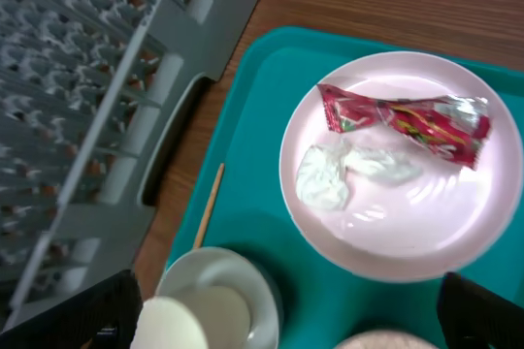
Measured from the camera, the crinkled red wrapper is 24 cm away.
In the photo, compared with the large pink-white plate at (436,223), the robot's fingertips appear lower.
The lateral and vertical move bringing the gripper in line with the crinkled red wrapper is 9 cm to the right and 1 cm up.
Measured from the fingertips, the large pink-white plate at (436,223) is 19 cm away.
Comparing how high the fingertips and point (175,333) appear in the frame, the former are higher.
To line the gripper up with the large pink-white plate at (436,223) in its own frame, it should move 12 cm to the right and 7 cm down.
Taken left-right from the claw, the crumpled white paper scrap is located 4 cm to the right.
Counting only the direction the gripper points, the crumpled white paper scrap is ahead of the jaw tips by 18 cm.
